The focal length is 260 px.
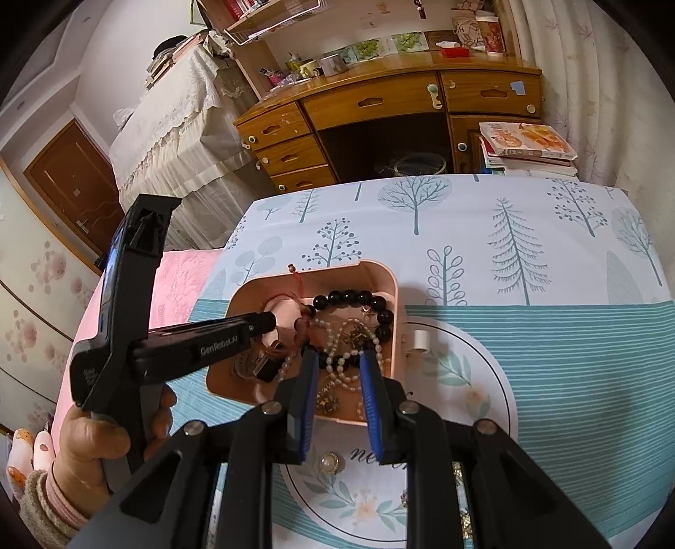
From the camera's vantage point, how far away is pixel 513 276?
20.5cm

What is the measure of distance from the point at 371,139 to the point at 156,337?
49.49 inches

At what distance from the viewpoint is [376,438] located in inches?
2.77

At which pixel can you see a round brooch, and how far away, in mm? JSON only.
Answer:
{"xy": [329, 463], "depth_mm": 179}

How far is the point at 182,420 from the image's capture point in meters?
0.255

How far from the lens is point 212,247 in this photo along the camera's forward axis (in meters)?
1.560

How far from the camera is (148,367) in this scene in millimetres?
95

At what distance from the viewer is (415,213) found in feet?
0.957

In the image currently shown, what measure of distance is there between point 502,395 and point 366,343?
0.403 feet

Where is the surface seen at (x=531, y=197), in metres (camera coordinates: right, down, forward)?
(0.240, -0.117, 0.239)

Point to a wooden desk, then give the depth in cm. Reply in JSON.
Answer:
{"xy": [380, 114], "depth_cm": 72.7}

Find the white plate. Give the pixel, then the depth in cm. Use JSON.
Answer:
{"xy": [477, 368], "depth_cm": 18.0}

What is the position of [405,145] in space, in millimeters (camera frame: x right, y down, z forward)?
(317, -689, 1062)

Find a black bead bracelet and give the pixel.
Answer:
(350, 298)

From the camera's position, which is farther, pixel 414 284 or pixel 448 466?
pixel 414 284

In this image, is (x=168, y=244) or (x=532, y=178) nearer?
(x=532, y=178)

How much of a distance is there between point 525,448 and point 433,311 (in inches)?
5.83

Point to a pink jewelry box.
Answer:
[392, 292]

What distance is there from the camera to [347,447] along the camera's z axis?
0.602 feet

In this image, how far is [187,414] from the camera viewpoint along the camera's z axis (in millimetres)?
258

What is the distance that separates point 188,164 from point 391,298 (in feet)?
4.234

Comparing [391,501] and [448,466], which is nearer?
[448,466]
